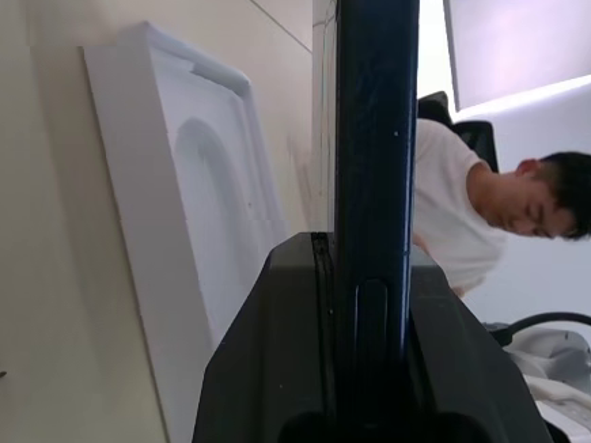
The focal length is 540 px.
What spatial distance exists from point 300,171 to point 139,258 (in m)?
0.258

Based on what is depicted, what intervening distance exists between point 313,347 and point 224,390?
0.46 inches

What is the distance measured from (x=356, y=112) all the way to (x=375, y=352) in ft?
0.093

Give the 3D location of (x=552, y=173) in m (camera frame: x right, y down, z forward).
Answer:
(0.471, -0.089, 0.978)

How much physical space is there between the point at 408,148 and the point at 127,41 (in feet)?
0.521

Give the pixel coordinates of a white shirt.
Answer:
[454,214]

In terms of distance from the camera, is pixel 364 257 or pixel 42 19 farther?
pixel 42 19

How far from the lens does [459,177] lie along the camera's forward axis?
1016mm

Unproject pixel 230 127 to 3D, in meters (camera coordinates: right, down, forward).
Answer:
(-0.036, -0.053, 0.296)

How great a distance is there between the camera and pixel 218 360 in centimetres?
6.9

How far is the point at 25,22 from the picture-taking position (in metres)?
0.172

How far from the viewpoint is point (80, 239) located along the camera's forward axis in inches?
6.88

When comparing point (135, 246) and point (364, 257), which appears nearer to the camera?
point (364, 257)

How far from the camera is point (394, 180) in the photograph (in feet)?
0.206

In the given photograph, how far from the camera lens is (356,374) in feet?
0.211

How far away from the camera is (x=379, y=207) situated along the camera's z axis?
63 millimetres

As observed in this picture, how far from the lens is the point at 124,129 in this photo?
0.624 ft

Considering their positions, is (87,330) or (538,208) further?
(538,208)
